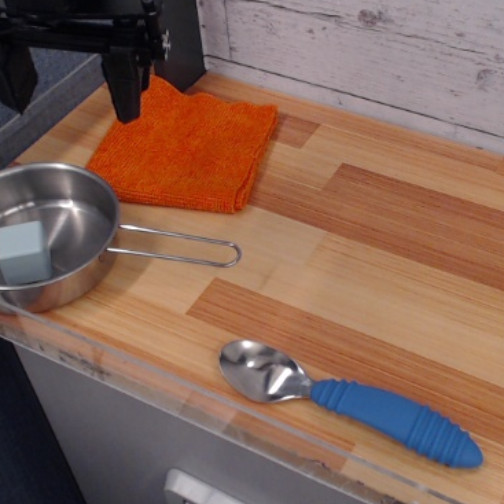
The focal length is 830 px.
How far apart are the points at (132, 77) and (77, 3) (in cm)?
3.9
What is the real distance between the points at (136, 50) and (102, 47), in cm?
1.8
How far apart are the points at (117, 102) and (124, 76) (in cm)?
2.0
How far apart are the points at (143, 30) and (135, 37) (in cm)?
1.0
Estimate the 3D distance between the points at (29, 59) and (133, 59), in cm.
7.5
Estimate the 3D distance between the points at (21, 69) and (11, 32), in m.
0.031
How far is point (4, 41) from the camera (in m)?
0.379
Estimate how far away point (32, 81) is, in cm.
41.7
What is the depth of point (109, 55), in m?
0.366
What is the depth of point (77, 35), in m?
0.373
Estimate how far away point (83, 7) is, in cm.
35.6
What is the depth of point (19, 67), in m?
0.401
